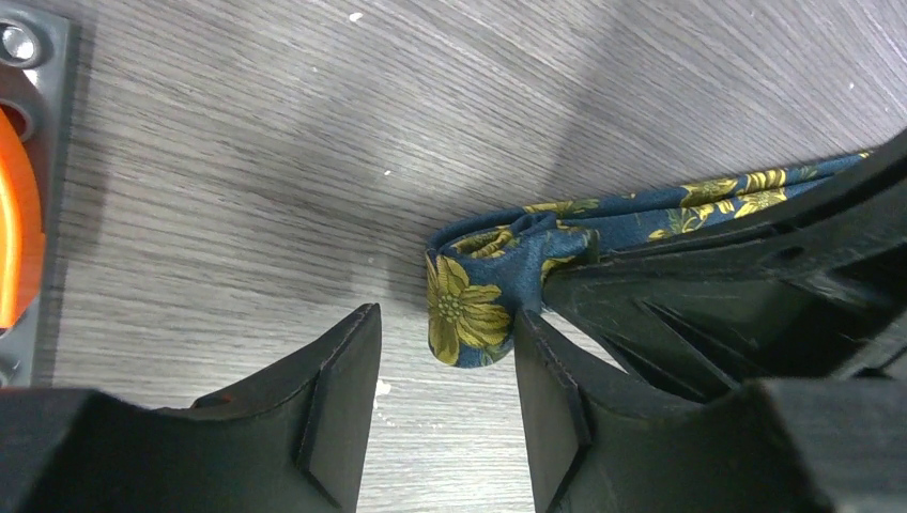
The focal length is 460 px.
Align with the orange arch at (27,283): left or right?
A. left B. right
A. left
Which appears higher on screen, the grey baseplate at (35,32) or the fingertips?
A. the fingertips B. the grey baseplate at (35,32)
B. the grey baseplate at (35,32)
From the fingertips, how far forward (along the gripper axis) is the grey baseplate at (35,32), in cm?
1.4 centimeters
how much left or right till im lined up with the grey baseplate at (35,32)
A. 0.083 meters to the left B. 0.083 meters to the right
A. 0.083 meters to the left
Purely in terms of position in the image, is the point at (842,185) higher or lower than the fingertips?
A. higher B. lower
A. higher
